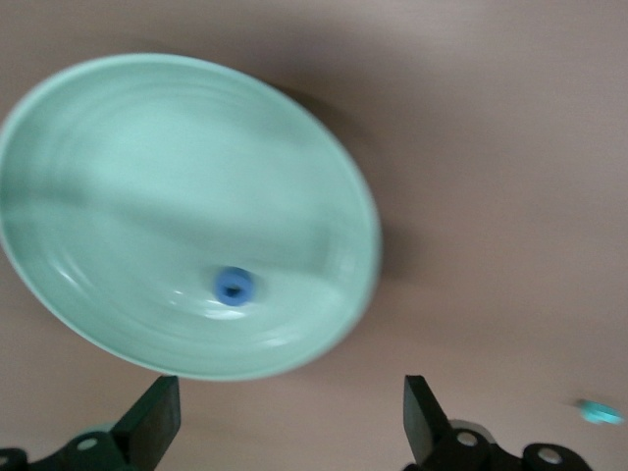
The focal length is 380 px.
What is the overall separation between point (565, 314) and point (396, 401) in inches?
5.69

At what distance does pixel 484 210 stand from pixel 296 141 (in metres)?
0.117

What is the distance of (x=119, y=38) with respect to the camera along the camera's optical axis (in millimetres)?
176

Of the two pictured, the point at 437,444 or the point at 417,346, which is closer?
the point at 437,444

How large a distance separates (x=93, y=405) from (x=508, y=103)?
0.382m

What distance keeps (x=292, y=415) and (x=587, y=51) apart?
318 millimetres

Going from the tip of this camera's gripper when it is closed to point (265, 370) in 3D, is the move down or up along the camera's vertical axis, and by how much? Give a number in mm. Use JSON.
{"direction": "down", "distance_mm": 27}

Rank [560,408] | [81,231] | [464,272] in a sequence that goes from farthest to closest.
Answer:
[560,408] > [464,272] > [81,231]

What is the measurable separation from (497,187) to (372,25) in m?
0.111

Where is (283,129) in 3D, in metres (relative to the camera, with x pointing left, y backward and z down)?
(0.016, -0.184, -0.054)

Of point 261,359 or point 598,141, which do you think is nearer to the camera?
point 598,141

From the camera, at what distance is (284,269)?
0.771ft

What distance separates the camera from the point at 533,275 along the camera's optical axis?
245 millimetres

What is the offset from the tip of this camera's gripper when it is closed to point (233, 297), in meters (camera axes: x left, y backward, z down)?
(0.043, -0.079, -0.025)

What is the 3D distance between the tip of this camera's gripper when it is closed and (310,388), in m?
0.154

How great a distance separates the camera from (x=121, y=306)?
25.2 centimetres

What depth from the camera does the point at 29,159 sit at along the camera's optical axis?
18.6cm

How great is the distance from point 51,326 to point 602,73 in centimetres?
37.2

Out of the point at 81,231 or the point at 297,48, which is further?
the point at 81,231

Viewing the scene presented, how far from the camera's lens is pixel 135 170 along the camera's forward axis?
0.203 m

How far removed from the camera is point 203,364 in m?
0.264

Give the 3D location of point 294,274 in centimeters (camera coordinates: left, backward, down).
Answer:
(1.4, -23.6, 2.1)

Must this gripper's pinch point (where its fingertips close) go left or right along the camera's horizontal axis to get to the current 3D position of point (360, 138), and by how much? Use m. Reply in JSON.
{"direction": "right", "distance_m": 0.033}

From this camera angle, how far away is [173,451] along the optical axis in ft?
1.175

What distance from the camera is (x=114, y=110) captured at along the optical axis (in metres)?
0.182

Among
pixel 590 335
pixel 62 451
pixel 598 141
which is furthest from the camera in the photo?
pixel 590 335

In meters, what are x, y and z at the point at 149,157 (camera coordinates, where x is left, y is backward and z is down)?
(0.088, -0.199, -0.043)
